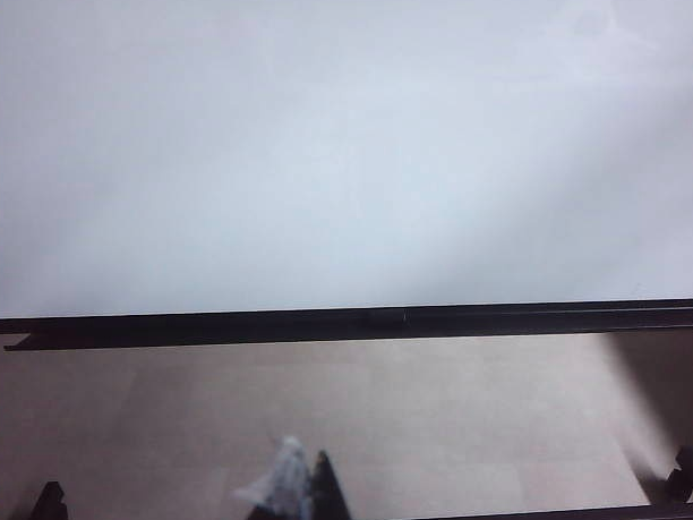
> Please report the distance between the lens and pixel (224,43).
Close to 34.2 cm.
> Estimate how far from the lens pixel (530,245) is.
Maybe 43.5 cm.
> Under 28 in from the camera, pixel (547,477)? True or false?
false
